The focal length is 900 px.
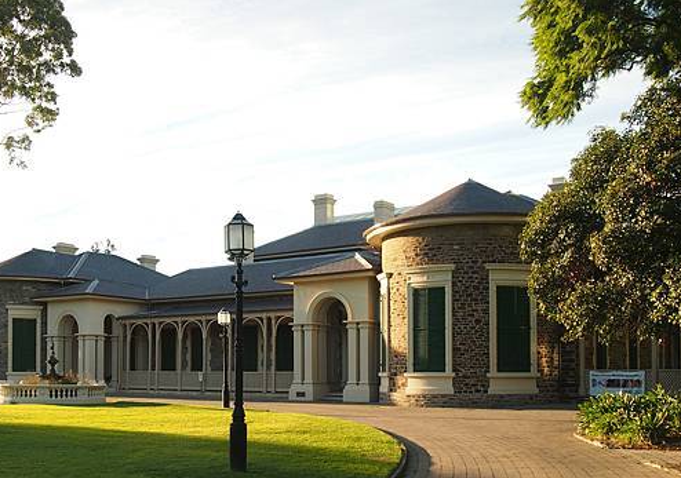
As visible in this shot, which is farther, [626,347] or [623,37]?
[626,347]

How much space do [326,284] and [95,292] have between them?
39.5 feet

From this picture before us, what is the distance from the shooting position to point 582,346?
2587 cm

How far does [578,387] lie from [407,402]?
192 inches

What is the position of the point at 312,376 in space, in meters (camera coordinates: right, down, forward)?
(-0.97, 4.73, 30.77)

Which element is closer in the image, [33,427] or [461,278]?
[33,427]

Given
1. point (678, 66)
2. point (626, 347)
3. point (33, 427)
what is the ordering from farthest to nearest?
point (626, 347) → point (33, 427) → point (678, 66)

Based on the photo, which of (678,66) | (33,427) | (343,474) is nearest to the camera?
(343,474)

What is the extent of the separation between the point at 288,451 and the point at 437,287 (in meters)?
13.0

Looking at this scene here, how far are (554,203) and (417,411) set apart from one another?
23.8ft

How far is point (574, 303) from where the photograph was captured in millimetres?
18607

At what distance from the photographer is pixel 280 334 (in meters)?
34.5

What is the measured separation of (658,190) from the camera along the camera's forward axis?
15.9m

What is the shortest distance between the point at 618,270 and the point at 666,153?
2357 mm

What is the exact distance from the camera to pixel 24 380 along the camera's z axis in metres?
29.5

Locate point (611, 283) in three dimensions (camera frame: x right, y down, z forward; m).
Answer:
(5.25, 0.86, 17.56)

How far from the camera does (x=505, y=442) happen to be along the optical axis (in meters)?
15.7

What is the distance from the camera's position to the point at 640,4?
49.0ft

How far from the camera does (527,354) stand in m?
25.4

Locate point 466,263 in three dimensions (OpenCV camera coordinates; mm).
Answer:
(3565, 702, 25498)

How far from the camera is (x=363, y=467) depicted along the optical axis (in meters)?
11.9

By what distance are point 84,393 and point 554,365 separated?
47.8ft

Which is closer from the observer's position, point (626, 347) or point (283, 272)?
point (626, 347)
